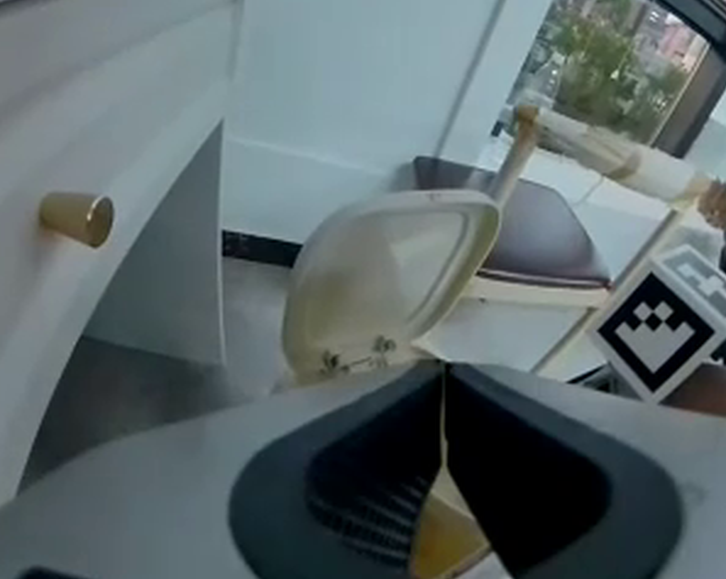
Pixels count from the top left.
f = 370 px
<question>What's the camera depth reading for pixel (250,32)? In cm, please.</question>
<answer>58.1 centimeters</answer>
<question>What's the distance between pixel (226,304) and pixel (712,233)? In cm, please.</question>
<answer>162.8 centimeters</answer>
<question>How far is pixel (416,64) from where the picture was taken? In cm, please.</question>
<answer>62.3 centimeters</answer>
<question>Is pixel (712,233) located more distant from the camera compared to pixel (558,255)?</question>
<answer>yes</answer>
